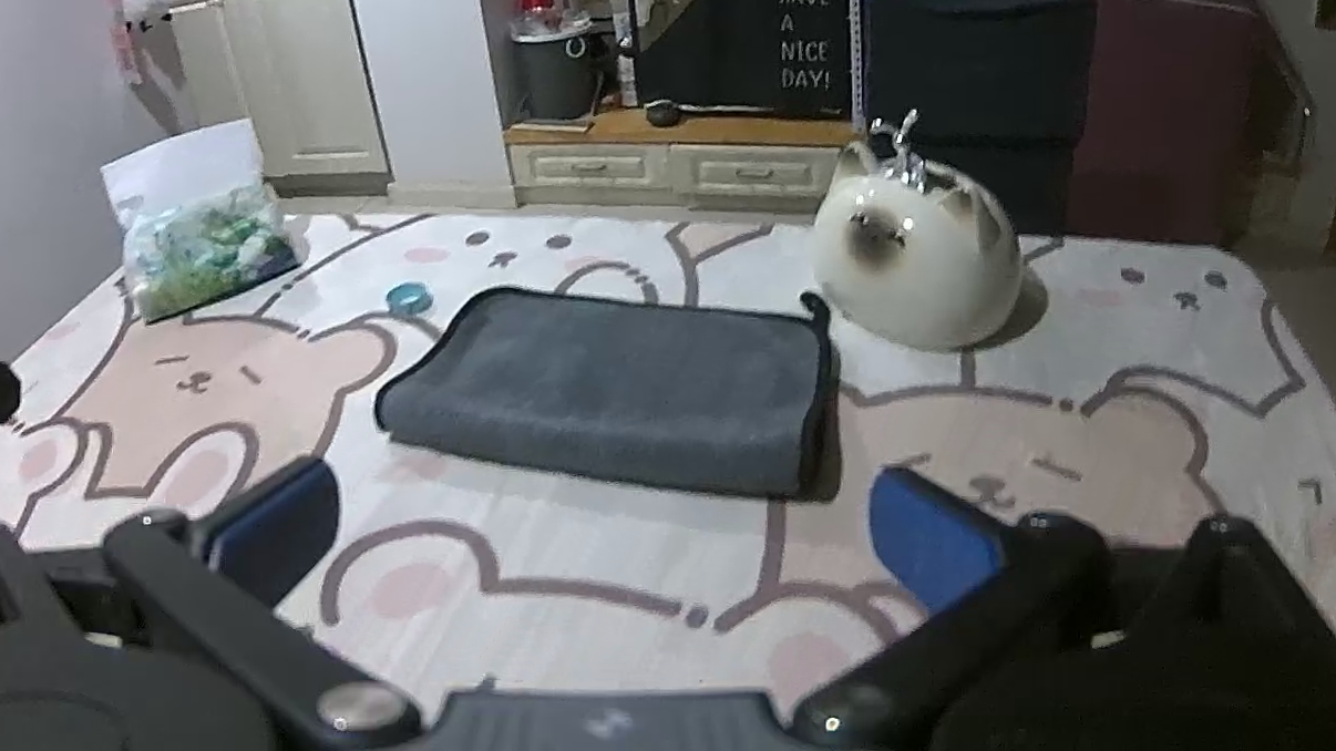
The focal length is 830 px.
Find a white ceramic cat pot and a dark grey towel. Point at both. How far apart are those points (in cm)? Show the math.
White ceramic cat pot: pixel (912, 245), depth ≈ 55.9 cm
Dark grey towel: pixel (659, 395), depth ≈ 55.8 cm
Offset in the image plane ≈ 20.8 cm
Depth offset = 55.9 - 55.8 = 0.1 cm
Total distance = sqrt(offset in the image plane^2 + depth offset^2) = sqrt(20.8^2 + 0.1^2) = 20.8 cm
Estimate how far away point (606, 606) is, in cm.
42.9
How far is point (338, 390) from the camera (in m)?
0.63
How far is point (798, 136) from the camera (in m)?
2.23
